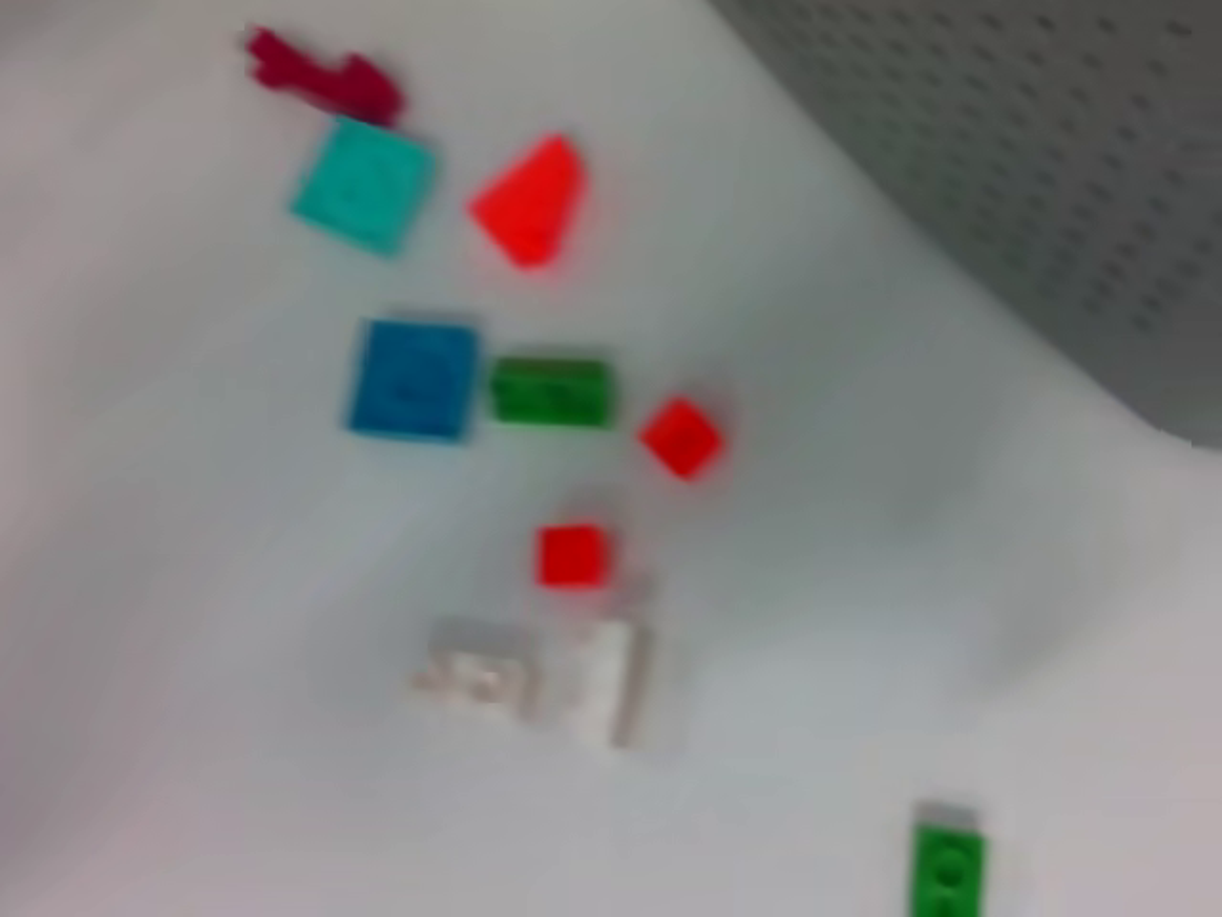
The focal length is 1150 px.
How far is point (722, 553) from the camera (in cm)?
29.5
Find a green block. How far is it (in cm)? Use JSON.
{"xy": [946, 870], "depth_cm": 26.6}
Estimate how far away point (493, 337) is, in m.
0.321
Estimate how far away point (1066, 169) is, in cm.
21.1
